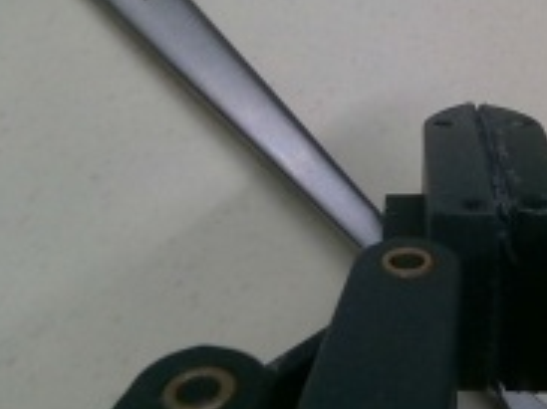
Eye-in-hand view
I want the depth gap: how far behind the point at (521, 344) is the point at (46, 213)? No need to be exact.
Roughly 3 centimeters.
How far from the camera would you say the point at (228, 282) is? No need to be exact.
Roughly 10 centimeters.
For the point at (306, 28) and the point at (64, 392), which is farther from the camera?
The point at (306, 28).
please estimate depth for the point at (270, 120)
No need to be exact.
Roughly 11 centimeters.
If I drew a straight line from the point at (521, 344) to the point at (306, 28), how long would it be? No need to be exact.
Roughly 7 centimeters.
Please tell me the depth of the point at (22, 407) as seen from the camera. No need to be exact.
Roughly 10 centimeters.
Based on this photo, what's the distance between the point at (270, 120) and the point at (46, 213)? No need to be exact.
Roughly 4 centimeters.
